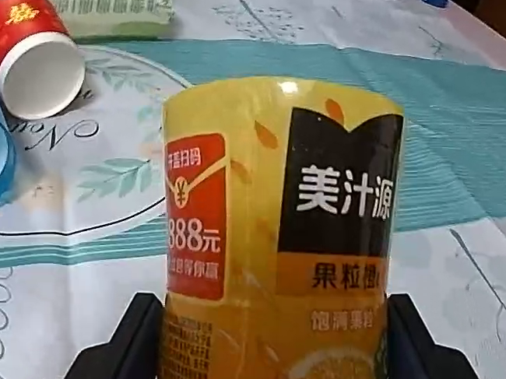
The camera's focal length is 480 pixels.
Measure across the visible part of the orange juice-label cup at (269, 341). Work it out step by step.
Actual size: about 4.9 cm
Endpoints: (160, 336), (385, 348)
Apparent size = sqrt((385 - 160)^2 + (348 - 336)^2) = 225 px
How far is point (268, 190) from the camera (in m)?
0.090
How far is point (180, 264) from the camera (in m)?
0.099
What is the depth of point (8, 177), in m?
0.208
